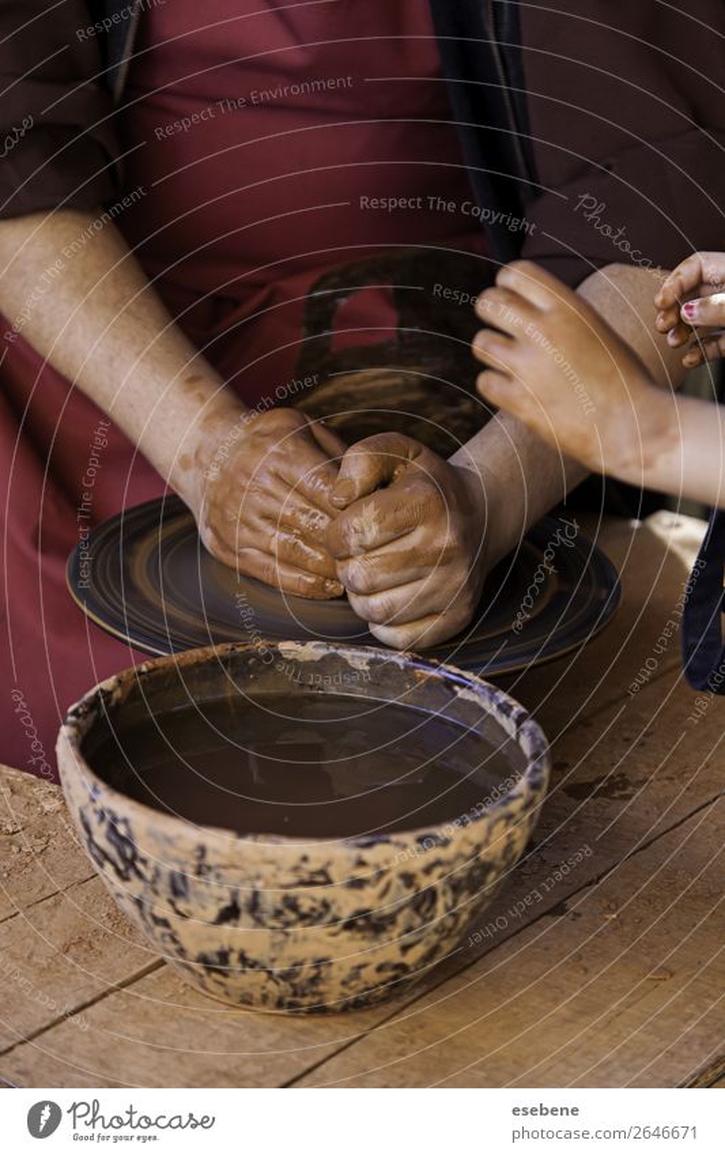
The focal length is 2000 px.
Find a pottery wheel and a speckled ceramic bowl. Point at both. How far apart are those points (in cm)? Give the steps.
Pottery wheel: at (235, 607), depth ≈ 122.9 cm
Speckled ceramic bowl: at (298, 883), depth ≈ 91.1 cm
Gap across the image ≈ 13.1 cm
Depth gap = 122.9 − 91.1 = 31.8 cm
Total distance = √(gap across the image² + depth gap²) = √(13.1² + 31.8²) = 34.4 cm
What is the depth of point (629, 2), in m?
1.392
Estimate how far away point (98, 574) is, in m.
1.246
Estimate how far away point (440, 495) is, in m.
1.259
